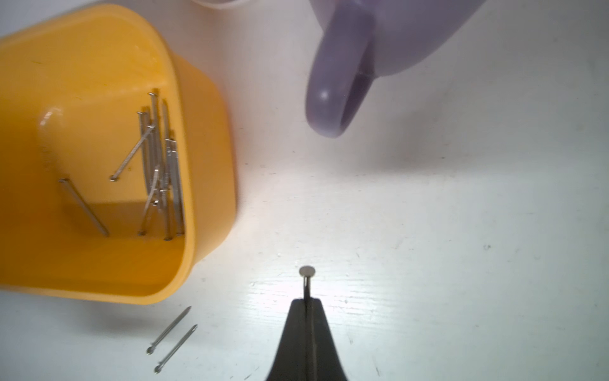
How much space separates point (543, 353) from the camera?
0.144 metres

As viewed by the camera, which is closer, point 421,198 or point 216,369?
point 421,198

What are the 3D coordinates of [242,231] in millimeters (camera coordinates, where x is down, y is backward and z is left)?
(35, -187, 55)

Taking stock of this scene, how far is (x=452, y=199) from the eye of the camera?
14.6 cm

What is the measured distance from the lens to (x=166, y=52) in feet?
0.357

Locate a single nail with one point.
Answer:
(307, 273)

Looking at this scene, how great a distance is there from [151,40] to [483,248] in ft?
0.756

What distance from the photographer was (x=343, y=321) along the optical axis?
0.174m

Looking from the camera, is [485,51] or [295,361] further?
[485,51]

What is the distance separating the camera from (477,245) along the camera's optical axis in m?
0.146

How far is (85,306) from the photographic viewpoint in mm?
246

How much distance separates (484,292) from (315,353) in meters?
0.149

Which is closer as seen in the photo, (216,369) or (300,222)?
(300,222)

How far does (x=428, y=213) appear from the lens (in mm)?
150

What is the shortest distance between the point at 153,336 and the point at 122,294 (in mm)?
123

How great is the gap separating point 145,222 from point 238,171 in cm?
11.2

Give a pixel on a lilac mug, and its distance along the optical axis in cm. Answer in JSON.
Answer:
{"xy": [333, 82], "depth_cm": 6.8}

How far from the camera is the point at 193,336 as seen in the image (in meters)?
0.213

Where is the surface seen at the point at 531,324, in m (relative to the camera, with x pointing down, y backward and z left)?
(0.085, -0.143, -0.152)
